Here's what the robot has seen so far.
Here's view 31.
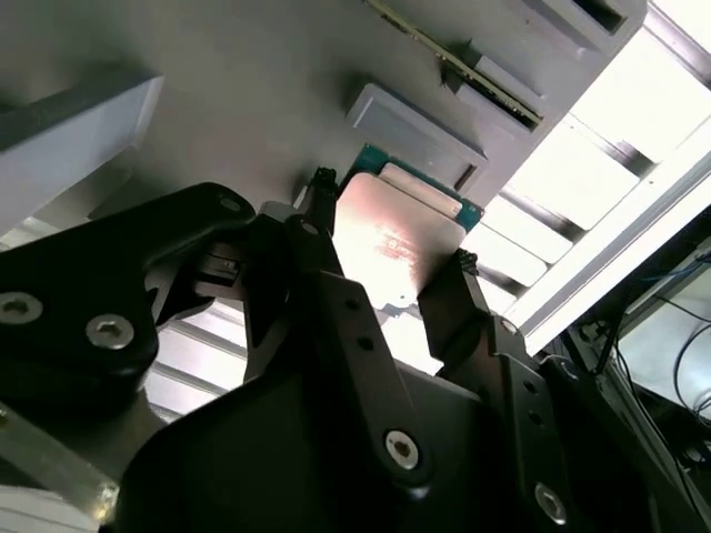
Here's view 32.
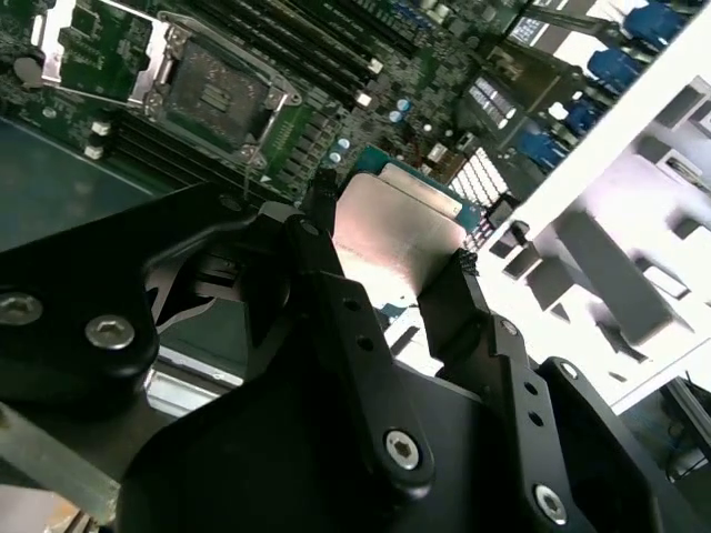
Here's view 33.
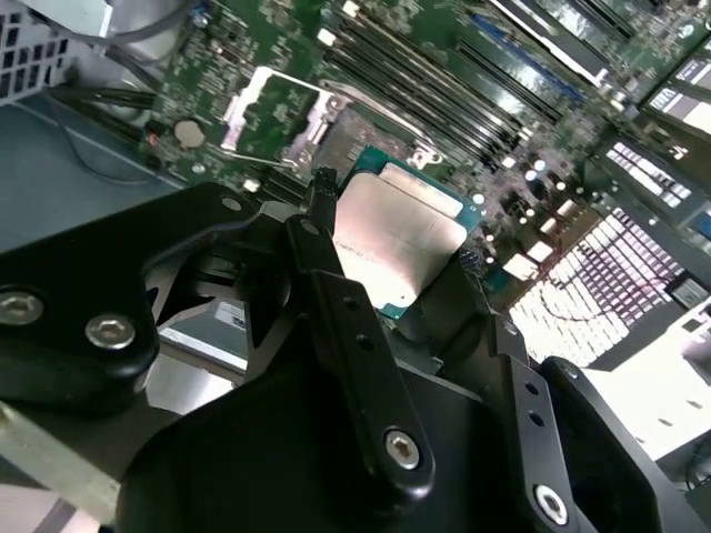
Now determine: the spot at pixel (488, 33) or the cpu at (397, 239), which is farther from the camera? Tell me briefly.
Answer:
My answer is the spot at pixel (488, 33).
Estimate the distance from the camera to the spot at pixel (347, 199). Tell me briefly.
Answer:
Roughly 14 centimetres.
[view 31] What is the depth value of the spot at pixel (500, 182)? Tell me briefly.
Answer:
Looks like 19 centimetres.
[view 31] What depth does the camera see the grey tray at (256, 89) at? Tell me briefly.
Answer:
Around 17 centimetres.
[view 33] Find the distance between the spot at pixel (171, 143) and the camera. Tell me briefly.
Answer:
Somewhere near 32 centimetres.
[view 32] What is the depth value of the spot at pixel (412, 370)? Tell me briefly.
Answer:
Close to 9 centimetres.
